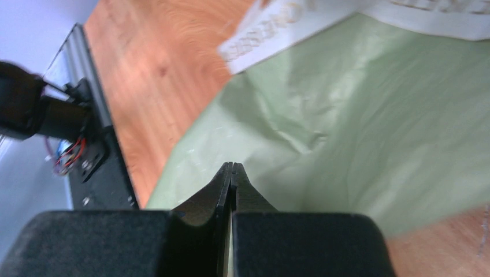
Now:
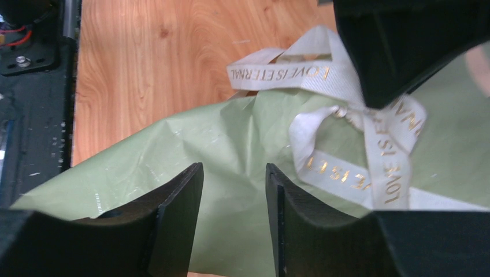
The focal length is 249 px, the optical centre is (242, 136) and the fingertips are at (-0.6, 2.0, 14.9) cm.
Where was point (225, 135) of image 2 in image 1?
[237, 123]
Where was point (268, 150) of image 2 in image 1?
[289, 117]
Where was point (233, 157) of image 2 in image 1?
[258, 140]
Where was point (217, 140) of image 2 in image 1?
[232, 133]
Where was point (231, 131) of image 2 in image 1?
[242, 115]
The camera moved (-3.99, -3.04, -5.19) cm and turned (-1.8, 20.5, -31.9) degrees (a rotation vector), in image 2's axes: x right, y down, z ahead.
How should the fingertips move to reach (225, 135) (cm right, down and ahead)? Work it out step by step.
In image 1: (237, 123)
Lens distortion: small
Corrected for the turn = (237, 123) rotated by (1.8, -20.5, 31.9) degrees = (159, 88)
Disparity in x = 159 - 225 = -66 px
Pixels from centre = 159 - 242 = -83 px
Depth = (focal length * move right - pixels from centre * move ahead) / disparity = (249 * (-3.99) - (-83) * (-5.19)) / (-66) = (-993.51 - 430.77) / (-66) = -1424.28 / (-66) = 21.6 cm
Right of the camera = (x - centre x) * depth / focal length = (225 - 242) * 21.6 / 249 = -1.5 cm
Down from the camera = (y - centre y) * depth / focal length = (135 - 136) * 21.6 / 249 = -0.1 cm
Offset = (right, down, depth) - fingertips = (-1.5, -0.1, 21.6) - (-0.6, 2.0, 14.9) = (-0.9, -2.1, 6.7) cm
Would the fingertips close on that exact spot? no
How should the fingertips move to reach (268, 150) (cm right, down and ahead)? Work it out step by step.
In image 1: (289, 117)
Lens distortion: small
Corrected for the turn = (289, 117) rotated by (1.8, -20.5, 31.9) degrees = (209, 113)
Disparity in x = 209 - 268 = -59 px
Pixels from centre = 209 - 242 = -33 px
Depth = (focal length * move right - pixels from centre * move ahead) / disparity = (249 * (-3.99) - (-33) * (-5.19)) / (-59) = (-993.51 - 171.27) / (-59) = -1164.78 / (-59) = 19.7 cm
Right of the camera = (x - centre x) * depth / focal length = (268 - 242) * 19.7 / 249 = 2.1 cm
Down from the camera = (y - centre y) * depth / focal length = (150 - 136) * 19.7 / 249 = 1.1 cm
Offset = (right, down, depth) - fingertips = (2.1, 1.1, 19.7) - (-0.6, 2.0, 14.9) = (2.7, -0.9, 4.8) cm
Would the fingertips close on that exact spot? no
